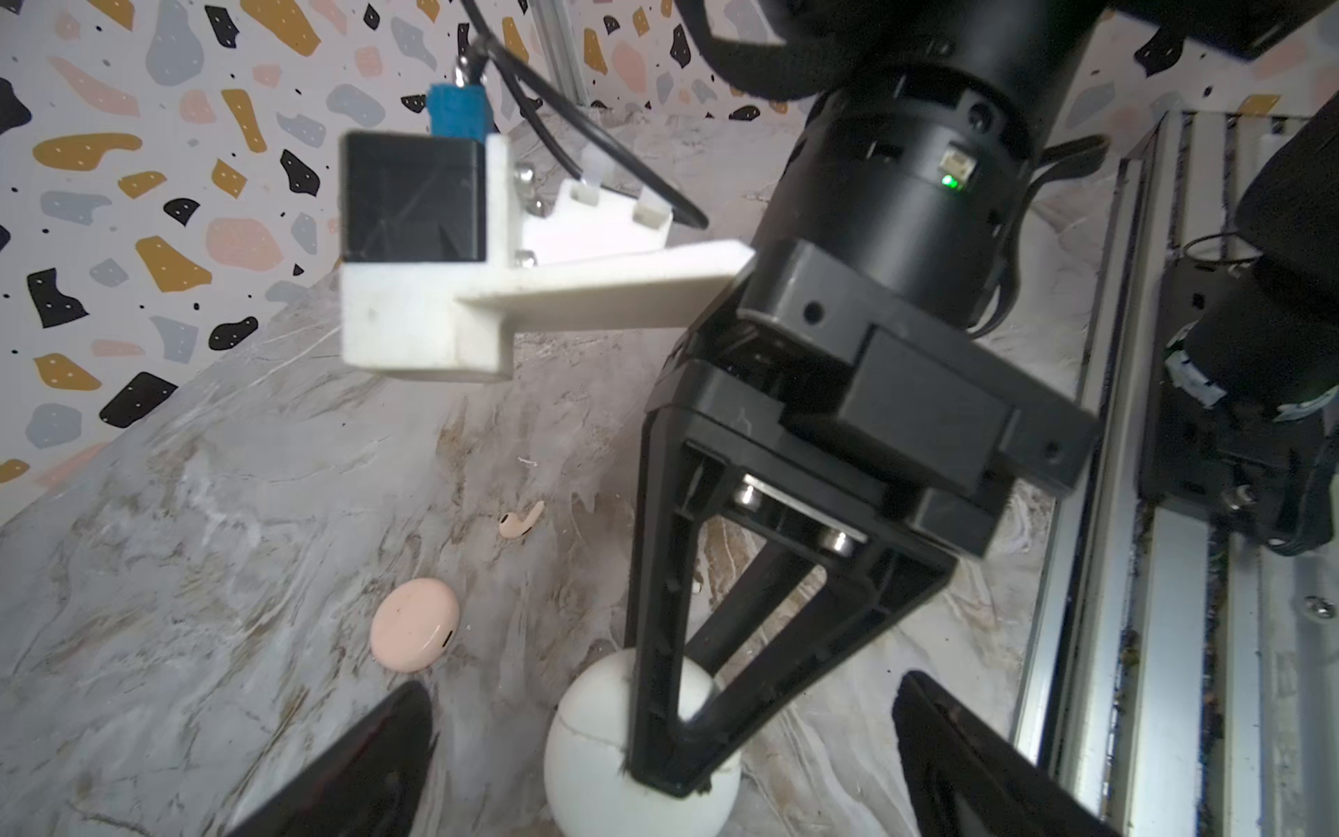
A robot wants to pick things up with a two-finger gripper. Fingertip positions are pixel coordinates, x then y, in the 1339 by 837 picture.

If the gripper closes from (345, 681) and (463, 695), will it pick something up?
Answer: No

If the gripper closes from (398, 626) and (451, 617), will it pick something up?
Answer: No

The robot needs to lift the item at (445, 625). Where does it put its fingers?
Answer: [[384, 693], [458, 570]]

